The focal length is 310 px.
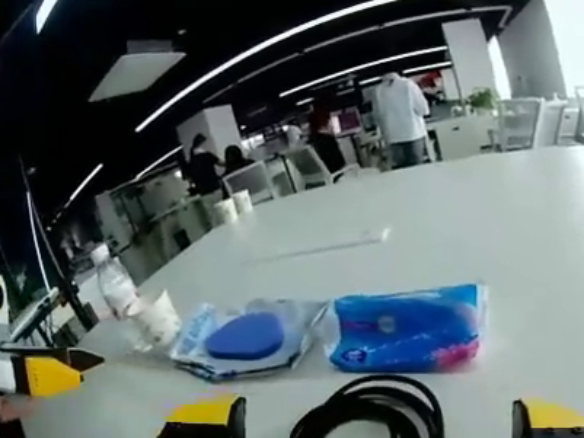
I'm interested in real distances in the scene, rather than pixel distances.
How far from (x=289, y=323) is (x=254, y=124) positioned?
3.750 metres

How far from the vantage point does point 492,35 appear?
4178mm

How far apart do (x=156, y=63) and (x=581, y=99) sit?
151.87 inches

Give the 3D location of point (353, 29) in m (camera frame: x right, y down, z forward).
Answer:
(0.770, -3.217, 4.408)

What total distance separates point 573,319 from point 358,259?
0.310m

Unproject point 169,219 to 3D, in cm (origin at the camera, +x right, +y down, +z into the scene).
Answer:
(-213.6, -6.9, 504.6)

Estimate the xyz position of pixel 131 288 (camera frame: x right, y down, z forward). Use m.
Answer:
(-0.259, 0.094, 0.431)

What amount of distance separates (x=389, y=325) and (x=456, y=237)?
215 mm

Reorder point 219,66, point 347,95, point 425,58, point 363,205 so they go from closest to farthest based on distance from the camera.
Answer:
point 363,205 → point 347,95 → point 219,66 → point 425,58

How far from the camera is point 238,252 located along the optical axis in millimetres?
732

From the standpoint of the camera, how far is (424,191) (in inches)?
26.36

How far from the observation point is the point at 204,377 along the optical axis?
0.309 meters

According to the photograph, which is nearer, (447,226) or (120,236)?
(447,226)

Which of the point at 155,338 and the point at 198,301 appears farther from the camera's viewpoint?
the point at 198,301

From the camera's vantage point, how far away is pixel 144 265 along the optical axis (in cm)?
487.1

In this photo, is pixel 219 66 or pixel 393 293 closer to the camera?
pixel 393 293

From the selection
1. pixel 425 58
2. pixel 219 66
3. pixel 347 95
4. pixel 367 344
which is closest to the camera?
pixel 367 344

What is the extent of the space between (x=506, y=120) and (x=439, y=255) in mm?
2928

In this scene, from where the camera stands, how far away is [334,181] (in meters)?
2.745

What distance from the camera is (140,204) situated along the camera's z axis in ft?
17.860

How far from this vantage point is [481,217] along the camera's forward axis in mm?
424

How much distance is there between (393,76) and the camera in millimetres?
2461

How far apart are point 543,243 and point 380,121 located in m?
2.632
